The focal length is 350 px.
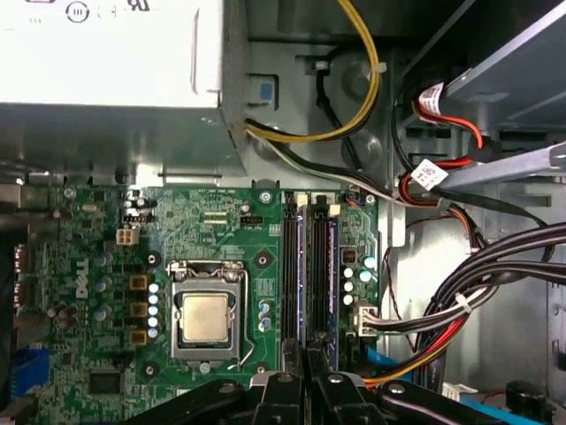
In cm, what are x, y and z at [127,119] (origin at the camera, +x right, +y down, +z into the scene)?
(-5.0, -3.2, 11.4)

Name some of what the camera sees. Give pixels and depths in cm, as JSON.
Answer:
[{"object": "processor socket", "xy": [205, 318], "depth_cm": 23.3}]

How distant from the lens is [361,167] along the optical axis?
0.838 ft

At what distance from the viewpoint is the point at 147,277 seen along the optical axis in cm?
23.2

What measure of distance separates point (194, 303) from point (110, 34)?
0.569 ft

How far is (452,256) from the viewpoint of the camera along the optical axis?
0.869ft

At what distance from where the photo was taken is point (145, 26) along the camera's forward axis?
3.91 inches

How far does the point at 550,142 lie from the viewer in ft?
0.853

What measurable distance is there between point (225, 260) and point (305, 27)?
6.59 inches

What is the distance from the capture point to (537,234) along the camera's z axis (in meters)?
0.178

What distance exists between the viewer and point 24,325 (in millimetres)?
223

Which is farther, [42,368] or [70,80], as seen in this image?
[42,368]

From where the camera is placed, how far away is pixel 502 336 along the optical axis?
0.877 feet

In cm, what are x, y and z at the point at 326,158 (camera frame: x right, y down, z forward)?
(3.3, -4.3, 25.7)

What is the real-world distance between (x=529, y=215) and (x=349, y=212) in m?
0.104

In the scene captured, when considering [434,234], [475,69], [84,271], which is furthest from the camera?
[434,234]

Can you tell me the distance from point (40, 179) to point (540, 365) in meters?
0.392
